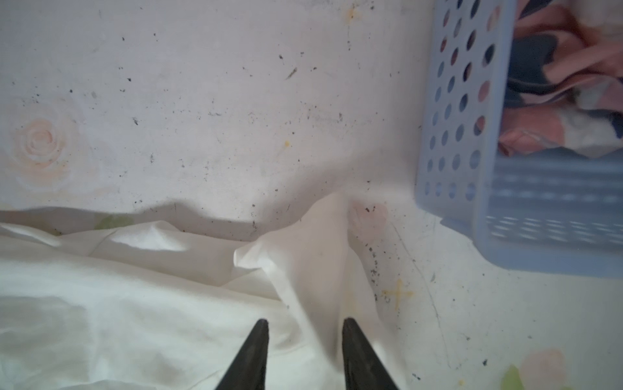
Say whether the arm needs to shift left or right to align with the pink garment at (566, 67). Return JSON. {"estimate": "right"}
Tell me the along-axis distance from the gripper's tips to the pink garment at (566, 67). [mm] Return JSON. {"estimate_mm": 65}
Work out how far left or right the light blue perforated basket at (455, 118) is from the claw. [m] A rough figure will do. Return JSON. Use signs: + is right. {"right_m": 0.09}
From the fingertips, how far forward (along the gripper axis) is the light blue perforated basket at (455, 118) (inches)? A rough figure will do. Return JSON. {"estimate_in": 3}
